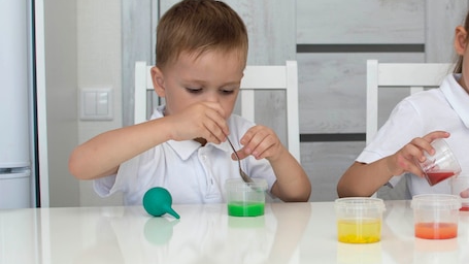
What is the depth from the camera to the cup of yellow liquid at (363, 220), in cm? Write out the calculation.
Opposite edges: (334, 210), (385, 210)
Physical span parallel to the image plane ≈ 7.1 cm
Span in the image = 385 - 334 = 51 px
Focal length ≈ 690 px
Distance from the camera = focal length × physical span / span in the image = 690 × 7.1 / 51 = 96.1 cm
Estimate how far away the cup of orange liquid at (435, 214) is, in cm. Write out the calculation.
Opposite edges: (410, 205), (460, 205)
Physical span parallel to the image plane ≈ 7.2 cm
Span in the image = 460 - 410 = 50 px
Distance from the camera = focal length × physical span / span in the image = 690 × 7.2 / 50 = 99.4 cm
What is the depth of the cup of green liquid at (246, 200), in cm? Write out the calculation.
Opposite edges: (225, 188), (267, 188)
Physical span parallel to the image plane ≈ 7.4 cm
Span in the image = 267 - 225 = 42 px
Distance from the camera = focal length × physical span / span in the image = 690 × 7.4 / 42 = 121.6 cm
